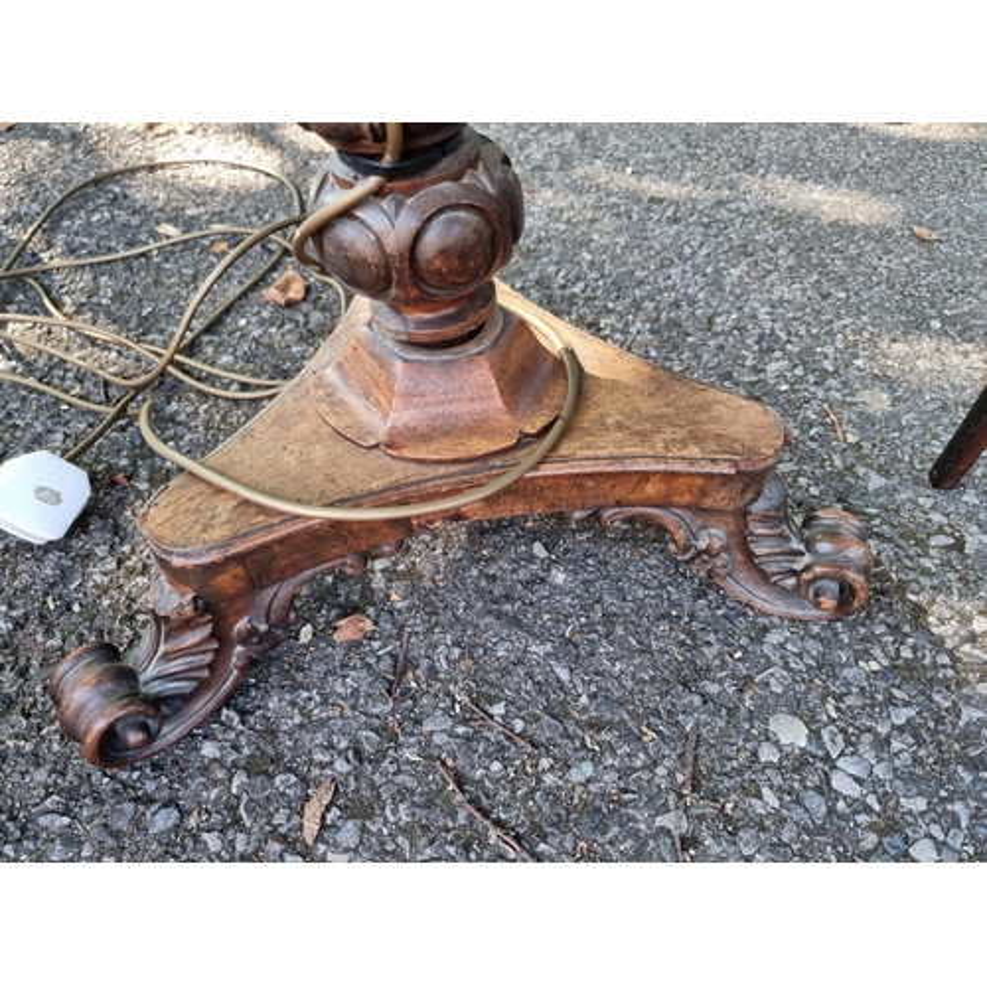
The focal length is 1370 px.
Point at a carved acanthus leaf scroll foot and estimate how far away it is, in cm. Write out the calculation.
Position in the image: (174, 668)
Endpoints: (64, 731), (395, 545)
Span in pixels = √((395 - 64)² + (731 - 545)²) = 380 px
Actual span ≈ 16.0 cm
Distance from the camera = focal length · actual span / span in pixels = 1370 · 16.0 / 380 = 57.7 cm
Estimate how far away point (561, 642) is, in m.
0.630
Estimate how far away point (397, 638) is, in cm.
63.6
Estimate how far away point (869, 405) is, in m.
0.732
